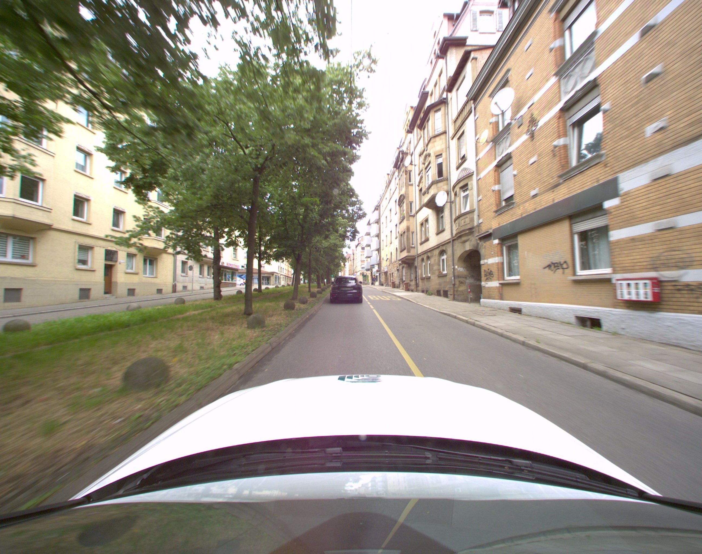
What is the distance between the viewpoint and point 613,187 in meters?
6.51

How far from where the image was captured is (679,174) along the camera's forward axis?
5.23m

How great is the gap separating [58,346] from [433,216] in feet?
66.4

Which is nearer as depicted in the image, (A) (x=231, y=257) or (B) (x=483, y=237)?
(B) (x=483, y=237)

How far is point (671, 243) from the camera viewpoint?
5373 millimetres

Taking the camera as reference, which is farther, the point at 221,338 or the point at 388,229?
the point at 388,229

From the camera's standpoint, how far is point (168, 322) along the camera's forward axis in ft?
26.0

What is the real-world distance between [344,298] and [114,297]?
18984 millimetres

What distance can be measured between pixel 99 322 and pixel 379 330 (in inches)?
329

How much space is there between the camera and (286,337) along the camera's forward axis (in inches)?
269

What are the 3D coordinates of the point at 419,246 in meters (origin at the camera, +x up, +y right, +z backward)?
(2.62, 5.90, -24.43)

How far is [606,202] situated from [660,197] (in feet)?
3.89

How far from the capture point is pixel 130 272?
22.3 meters

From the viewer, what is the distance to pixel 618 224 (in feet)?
21.1

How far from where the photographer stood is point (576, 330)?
22.7 feet

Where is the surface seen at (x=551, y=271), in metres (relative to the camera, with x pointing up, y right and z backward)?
(0.11, 6.56, -8.79)

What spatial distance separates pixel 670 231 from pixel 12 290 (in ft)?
88.2

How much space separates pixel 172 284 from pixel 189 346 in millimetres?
26874

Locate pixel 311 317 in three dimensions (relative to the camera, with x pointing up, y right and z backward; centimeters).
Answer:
(-160, -170, -1007)

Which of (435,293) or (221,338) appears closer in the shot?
(221,338)

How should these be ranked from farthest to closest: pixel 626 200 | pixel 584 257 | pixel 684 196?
1. pixel 584 257
2. pixel 626 200
3. pixel 684 196

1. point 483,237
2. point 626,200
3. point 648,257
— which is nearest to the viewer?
point 648,257

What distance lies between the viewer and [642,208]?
590 cm
